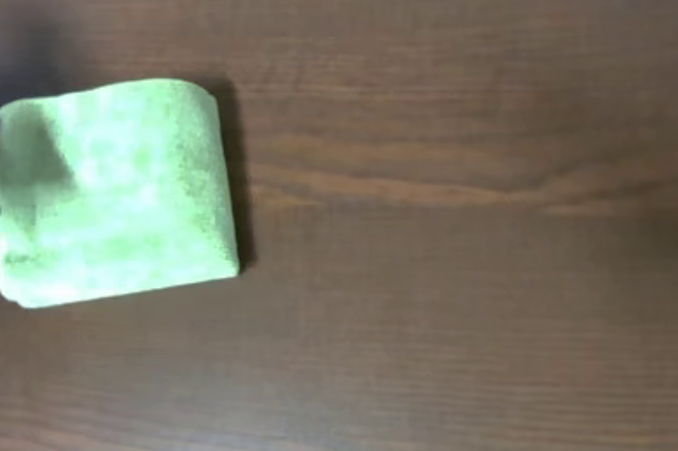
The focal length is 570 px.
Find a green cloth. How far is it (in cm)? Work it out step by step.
Location: (103, 172)
Endpoints: (88, 92), (120, 294)
Apparent size = sqrt((120 - 88)^2 + (294 - 92)^2) = 205 px
Physical size: about 12.7 cm
Distance = focal length * physical size / apparent size = 570 * 12.7 / 205 = 35.3 cm
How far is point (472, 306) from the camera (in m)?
0.351
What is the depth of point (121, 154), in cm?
34.5
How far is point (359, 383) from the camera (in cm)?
34.9
